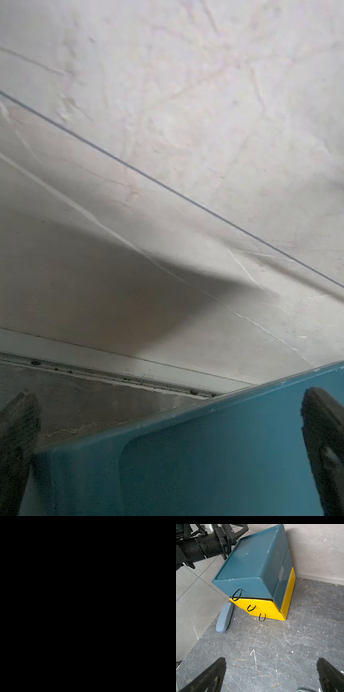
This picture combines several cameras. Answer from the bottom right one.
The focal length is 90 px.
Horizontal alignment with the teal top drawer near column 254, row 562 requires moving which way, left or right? left
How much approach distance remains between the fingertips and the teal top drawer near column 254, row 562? 20.9 centimetres
